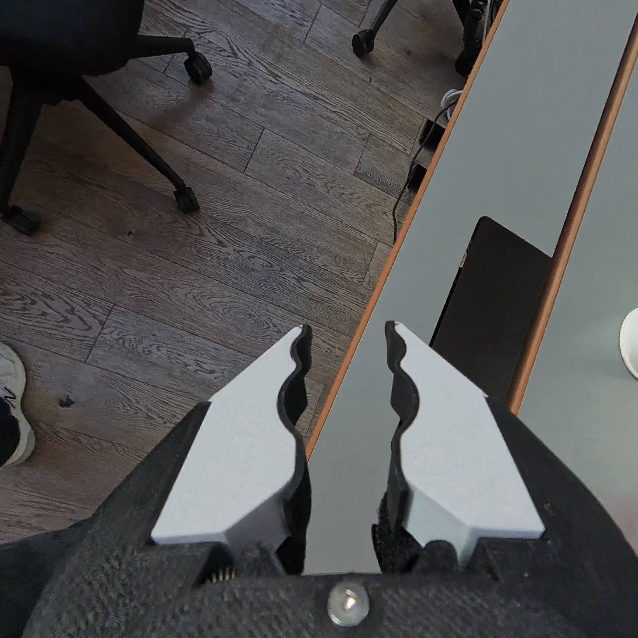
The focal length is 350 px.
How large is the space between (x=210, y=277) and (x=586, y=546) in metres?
1.070

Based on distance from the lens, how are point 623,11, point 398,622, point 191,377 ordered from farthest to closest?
point 191,377, point 623,11, point 398,622

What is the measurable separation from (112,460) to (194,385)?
0.874 ft

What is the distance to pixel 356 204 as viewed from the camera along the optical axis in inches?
46.42

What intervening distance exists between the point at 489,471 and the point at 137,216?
1154 mm

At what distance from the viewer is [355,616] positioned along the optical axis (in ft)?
0.152

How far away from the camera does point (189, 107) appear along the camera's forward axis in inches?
44.89

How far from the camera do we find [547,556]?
5.1cm

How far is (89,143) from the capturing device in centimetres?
107.1

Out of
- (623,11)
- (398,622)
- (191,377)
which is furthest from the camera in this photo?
(191,377)

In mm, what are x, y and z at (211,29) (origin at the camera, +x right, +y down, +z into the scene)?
(-306, -848, 1199)

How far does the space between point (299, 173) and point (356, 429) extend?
1.026 meters

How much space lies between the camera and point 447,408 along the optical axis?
0.281ft

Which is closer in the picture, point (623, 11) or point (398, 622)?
point (398, 622)

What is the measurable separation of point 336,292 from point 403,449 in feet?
3.419

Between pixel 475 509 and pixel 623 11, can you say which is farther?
pixel 623 11

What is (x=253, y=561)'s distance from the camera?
55mm

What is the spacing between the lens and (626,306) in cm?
37.0

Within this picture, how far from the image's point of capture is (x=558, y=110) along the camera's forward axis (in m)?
0.398

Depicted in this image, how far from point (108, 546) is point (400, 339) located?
92 mm

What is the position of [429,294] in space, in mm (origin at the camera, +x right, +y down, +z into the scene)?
(107, -21, 330)

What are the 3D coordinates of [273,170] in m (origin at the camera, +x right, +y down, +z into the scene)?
(-0.127, -0.440, 1.150)
